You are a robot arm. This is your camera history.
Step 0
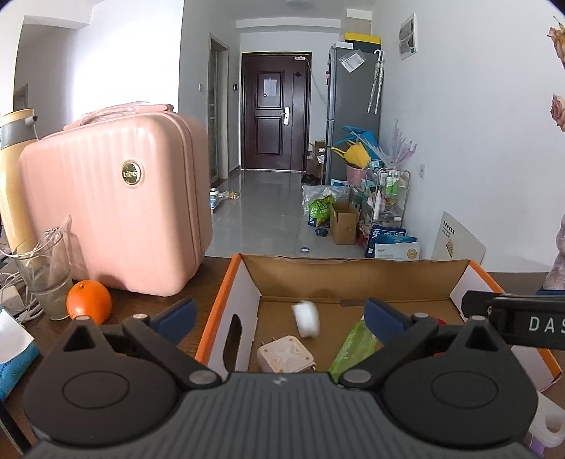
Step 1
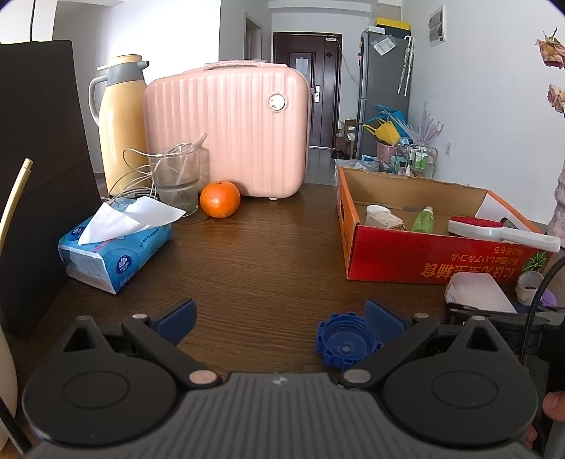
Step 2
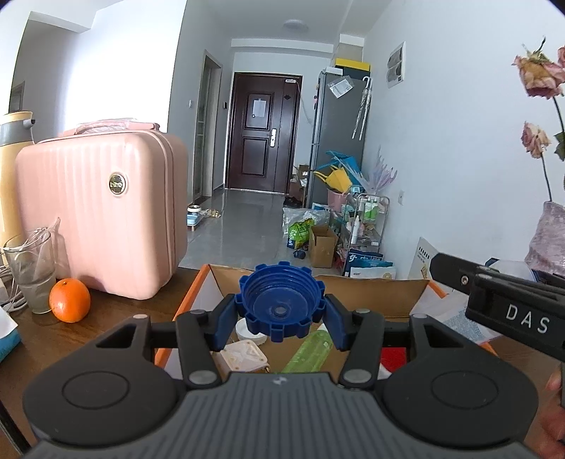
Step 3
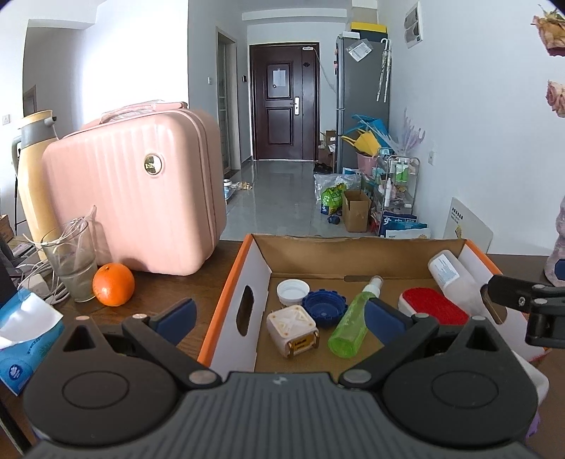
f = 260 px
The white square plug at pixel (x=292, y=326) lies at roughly 25.4 centimetres from the camera.
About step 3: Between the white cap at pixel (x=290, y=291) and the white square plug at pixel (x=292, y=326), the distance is 7.6 centimetres.
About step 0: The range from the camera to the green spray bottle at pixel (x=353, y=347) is 23.7 centimetres.
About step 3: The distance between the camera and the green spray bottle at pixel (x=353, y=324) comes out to 25.9 centimetres.
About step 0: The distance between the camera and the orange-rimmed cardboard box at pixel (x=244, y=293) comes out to 29.1 centimetres.
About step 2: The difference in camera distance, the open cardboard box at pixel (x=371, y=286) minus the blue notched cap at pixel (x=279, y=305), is 20.2 centimetres.
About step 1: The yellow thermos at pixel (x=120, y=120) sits 42.7 centimetres from the camera.
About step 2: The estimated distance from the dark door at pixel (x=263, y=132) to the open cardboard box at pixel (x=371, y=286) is 438.6 centimetres.
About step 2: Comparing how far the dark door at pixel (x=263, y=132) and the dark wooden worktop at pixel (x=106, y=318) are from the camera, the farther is the dark door.
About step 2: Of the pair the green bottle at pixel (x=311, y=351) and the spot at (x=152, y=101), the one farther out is the spot at (x=152, y=101).
